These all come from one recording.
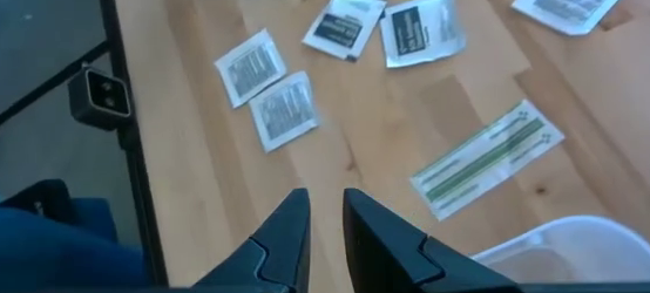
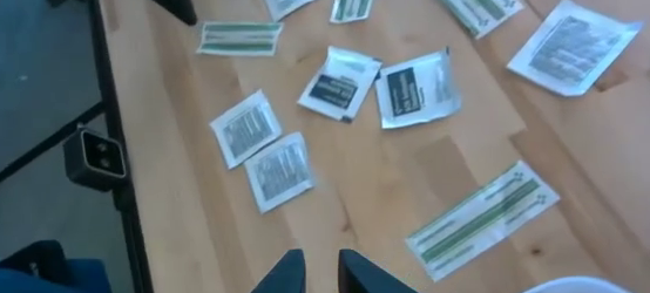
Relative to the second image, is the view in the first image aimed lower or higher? Lower.
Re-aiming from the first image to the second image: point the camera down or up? Up.
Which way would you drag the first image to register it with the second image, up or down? Down.
